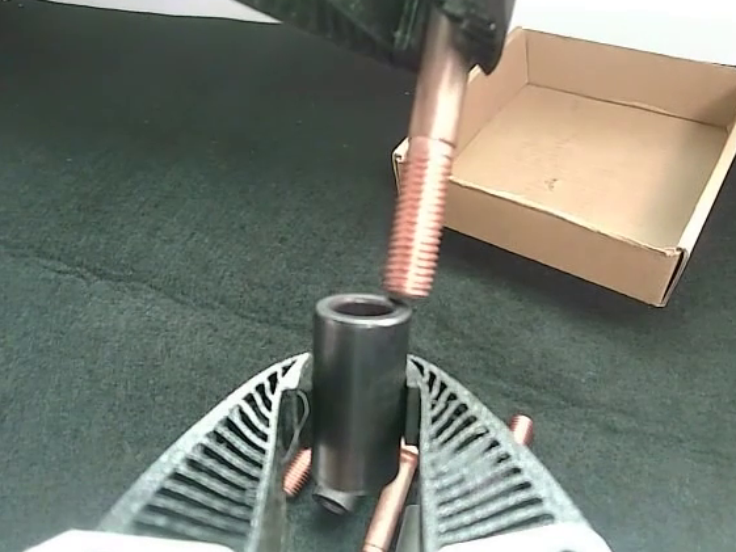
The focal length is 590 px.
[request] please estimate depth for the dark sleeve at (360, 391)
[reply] Relative to the camera, the dark sleeve at (360, 391) sits at a depth of 117 millimetres.
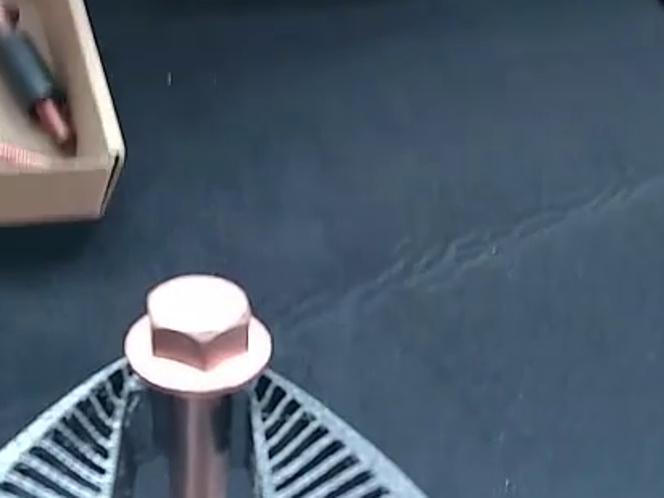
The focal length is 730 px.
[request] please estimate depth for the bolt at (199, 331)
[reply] Relative to the camera, the bolt at (199, 331) sits at a depth of 107 millimetres.
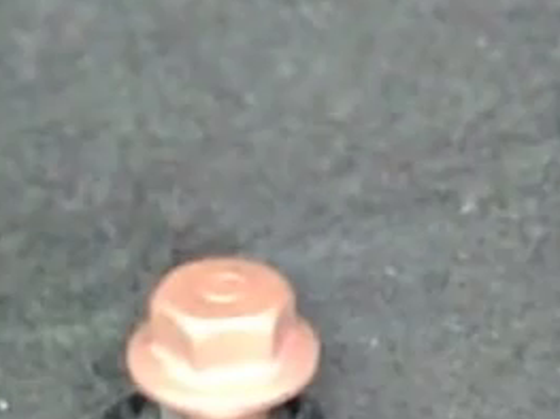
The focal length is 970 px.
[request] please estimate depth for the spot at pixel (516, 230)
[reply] Relative to the camera, the spot at pixel (516, 230) sits at a depth of 137 millimetres.
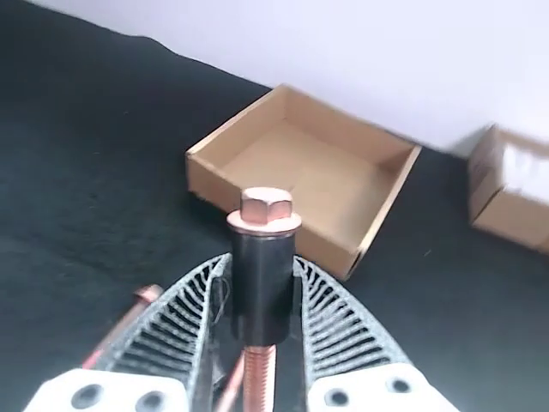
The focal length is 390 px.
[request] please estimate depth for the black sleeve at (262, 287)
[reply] Relative to the camera, the black sleeve at (262, 287) sits at a depth of 117 millimetres.
